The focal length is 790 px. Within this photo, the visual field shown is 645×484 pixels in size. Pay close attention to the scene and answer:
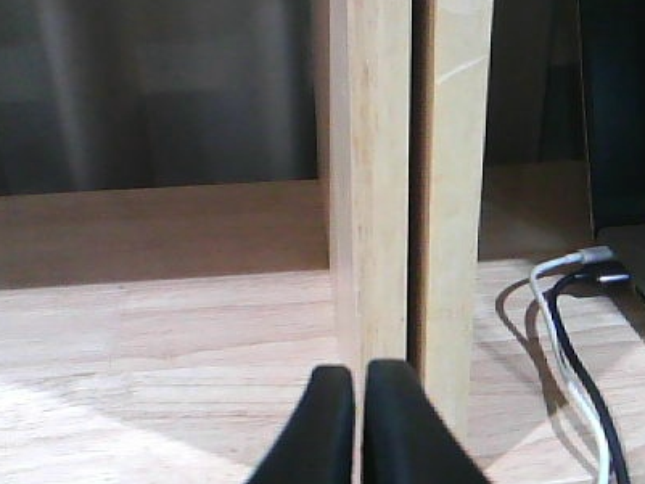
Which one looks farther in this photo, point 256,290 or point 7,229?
point 7,229

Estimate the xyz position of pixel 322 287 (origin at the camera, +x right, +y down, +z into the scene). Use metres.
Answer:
(0.000, 0.024, 0.429)

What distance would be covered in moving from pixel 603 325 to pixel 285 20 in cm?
32.8

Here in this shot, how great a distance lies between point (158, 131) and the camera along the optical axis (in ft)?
2.047

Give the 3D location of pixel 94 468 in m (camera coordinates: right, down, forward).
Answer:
(-0.089, 0.089, 0.321)

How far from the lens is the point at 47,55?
0.593m

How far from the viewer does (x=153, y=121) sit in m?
0.620

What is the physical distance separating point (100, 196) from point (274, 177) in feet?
0.476

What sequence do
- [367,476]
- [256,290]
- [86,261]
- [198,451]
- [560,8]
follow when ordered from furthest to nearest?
1. [560,8]
2. [86,261]
3. [256,290]
4. [198,451]
5. [367,476]

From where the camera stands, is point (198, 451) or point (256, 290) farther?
point (256, 290)

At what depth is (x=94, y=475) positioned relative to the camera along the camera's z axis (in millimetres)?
318

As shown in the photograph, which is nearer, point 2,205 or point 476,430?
point 476,430

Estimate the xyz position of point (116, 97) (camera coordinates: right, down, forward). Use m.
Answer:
(-0.156, -0.110, 0.610)

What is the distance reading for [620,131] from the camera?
0.447 metres

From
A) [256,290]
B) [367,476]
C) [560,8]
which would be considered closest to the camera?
[367,476]

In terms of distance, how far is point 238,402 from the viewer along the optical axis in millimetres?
350

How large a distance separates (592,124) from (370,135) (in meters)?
0.265

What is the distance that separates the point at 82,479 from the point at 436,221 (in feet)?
0.577

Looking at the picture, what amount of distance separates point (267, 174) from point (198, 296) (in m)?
0.226

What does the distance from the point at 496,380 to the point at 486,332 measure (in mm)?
37

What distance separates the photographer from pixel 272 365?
1.217 ft

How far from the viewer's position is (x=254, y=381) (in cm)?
36.2

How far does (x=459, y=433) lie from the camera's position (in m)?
0.292
